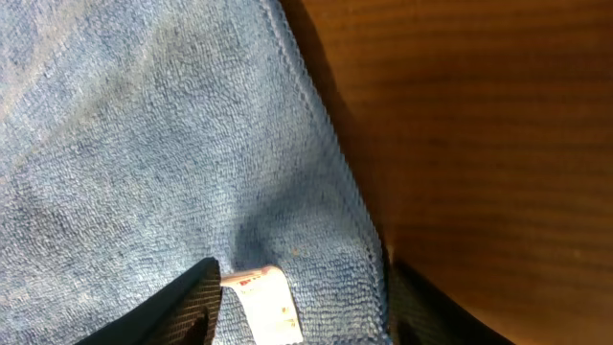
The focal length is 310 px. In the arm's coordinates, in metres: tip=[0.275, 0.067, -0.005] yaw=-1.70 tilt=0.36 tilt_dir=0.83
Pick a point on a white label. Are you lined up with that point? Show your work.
White label: pixel (268, 302)
Where the gripper would land: (307, 277)
Gap right in the image ~ -0.013 m
Gap up in the image ~ -0.011 m
Image right, in the arm's axes = (cos(yaw), sin(yaw)) = (cos(-1.70), sin(-1.70)) = (-0.129, -0.992)
Image up, in the arm's axes = (-sin(yaw), cos(yaw)) = (0.992, -0.129)
Move = gap right * image right + gap up * image up = -0.013 * (-0.129, -0.992) + (-0.011) * (0.992, -0.129) = (-0.009, 0.014) m
Target = tip + move = (0.275, 0.067) + (-0.009, 0.014) = (0.266, 0.081) m
Distance to move = sqrt((-0.009)**2 + 0.014**2) = 0.017 m
Lined up (within 0.02 m)? 0.017 < 0.02, so yes
